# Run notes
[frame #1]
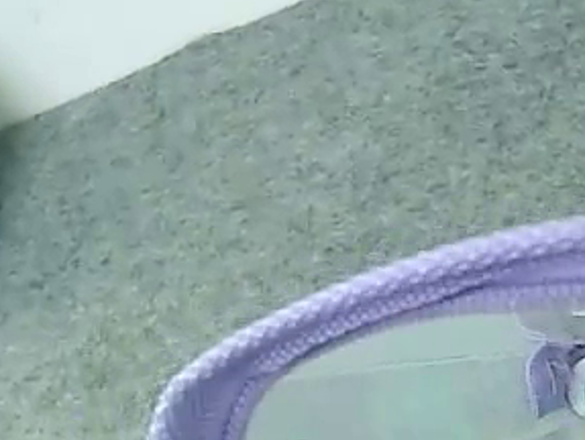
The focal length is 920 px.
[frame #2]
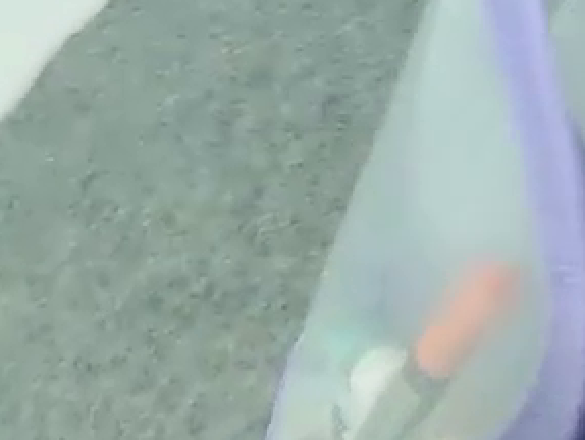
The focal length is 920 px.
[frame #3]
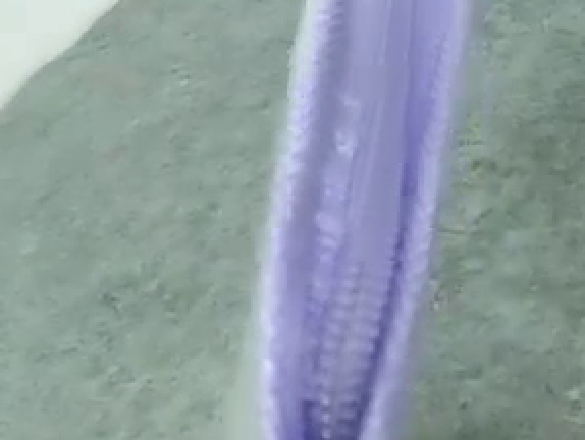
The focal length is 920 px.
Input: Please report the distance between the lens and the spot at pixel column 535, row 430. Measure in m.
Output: 0.291
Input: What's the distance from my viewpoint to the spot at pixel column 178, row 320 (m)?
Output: 0.390
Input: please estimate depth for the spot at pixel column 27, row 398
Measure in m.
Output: 0.388
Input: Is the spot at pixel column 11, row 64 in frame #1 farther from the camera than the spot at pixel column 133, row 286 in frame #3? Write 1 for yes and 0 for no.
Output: 1
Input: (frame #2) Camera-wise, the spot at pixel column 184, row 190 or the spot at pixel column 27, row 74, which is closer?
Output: spot at pixel column 184, row 190
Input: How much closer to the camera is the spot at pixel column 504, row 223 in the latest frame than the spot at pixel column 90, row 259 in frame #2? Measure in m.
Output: 0.062
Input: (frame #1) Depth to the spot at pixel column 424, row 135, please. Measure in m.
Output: 0.400
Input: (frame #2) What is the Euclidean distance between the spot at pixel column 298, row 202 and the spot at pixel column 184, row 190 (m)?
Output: 0.063
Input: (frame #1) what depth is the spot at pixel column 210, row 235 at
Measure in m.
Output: 0.415
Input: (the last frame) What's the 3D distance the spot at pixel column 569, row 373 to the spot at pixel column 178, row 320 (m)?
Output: 0.167
